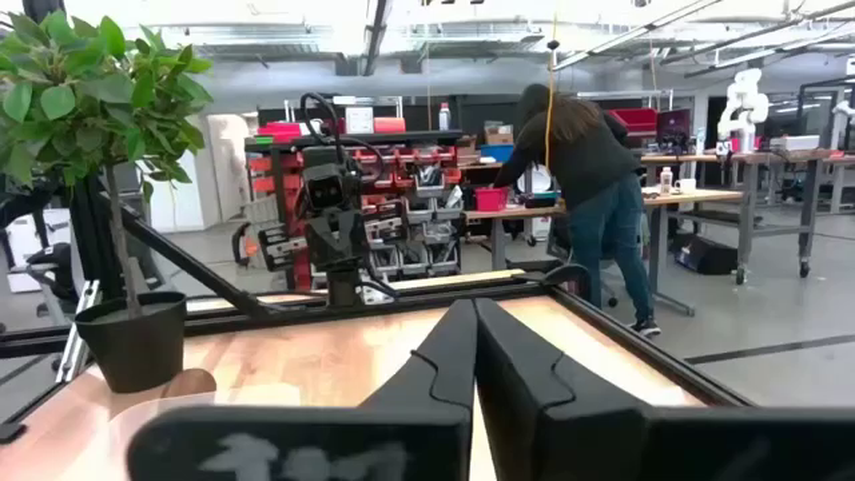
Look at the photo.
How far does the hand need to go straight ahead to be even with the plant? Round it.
31 centimetres
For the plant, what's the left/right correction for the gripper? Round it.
left: 31 centimetres
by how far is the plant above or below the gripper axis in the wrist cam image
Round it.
up: 4 centimetres
